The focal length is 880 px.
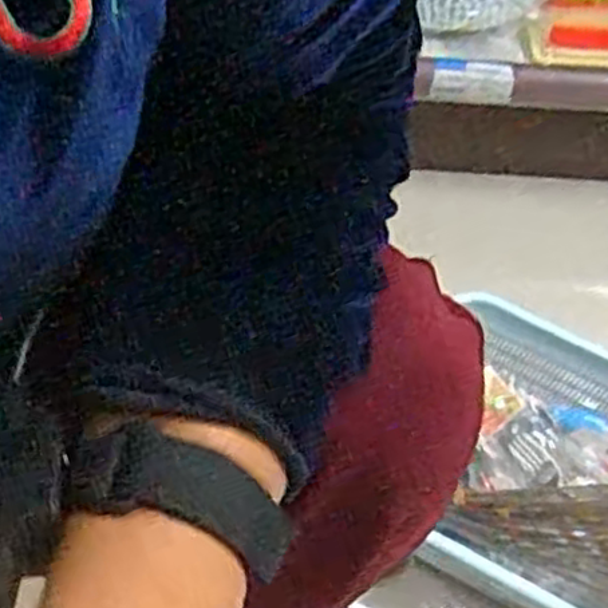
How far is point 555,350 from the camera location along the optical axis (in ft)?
2.850

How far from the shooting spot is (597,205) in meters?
1.251

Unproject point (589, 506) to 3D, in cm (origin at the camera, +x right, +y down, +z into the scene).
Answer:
(24.4, 17.6, 76.0)

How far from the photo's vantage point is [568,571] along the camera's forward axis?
0.699m

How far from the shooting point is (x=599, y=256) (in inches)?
48.54

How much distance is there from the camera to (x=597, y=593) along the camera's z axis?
2.211ft

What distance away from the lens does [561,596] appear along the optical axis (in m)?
0.676

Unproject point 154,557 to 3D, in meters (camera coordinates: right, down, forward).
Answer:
(-0.039, 0.066, 0.218)

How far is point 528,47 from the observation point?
3.057ft

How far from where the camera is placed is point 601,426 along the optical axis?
829mm

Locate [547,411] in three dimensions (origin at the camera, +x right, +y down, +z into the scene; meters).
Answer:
(0.224, 0.103, 0.831)

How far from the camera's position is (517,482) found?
0.784 meters
